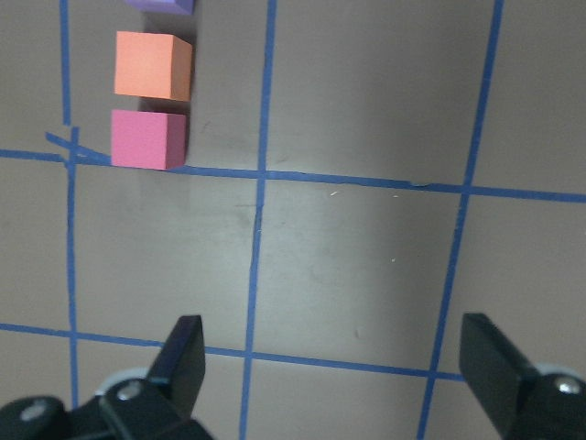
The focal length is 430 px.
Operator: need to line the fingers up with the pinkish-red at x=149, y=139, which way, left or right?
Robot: left
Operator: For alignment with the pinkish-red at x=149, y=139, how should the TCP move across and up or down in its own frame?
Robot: 17.7 cm left, 6.0 cm up
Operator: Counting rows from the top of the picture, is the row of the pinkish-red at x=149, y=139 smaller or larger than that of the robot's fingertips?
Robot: smaller
